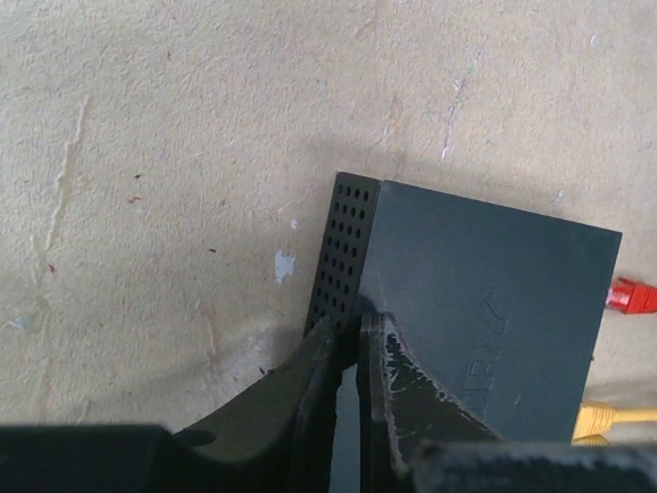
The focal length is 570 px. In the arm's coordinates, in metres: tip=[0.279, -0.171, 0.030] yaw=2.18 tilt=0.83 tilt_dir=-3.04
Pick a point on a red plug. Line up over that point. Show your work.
Red plug: at (633, 297)
Spot straight below the gripper: (331, 306)
Offset right in the image ≈ 0.137 m
Offset up in the image ≈ -0.015 m
Image right, in the arm's axes = (cos(yaw), sin(yaw)) = (cos(2.18), sin(2.18)) = (-0.572, 0.820)
Image up, in the arm's axes = (-sin(yaw), cos(yaw)) = (-0.820, -0.572)
Move = offset right * image right + offset up * image up = 0.137 * (-0.572, 0.820) + (-0.015) * (-0.820, -0.572) = (-0.066, 0.121) m
New position = tip + move = (0.279, -0.171) + (-0.066, 0.121) = (0.213, -0.050) m
Distance to move = sqrt((-0.066)^2 + 0.121^2) = 0.138 m
Lined up already (within 0.02 m)? 0.138 >= 0.02, so no
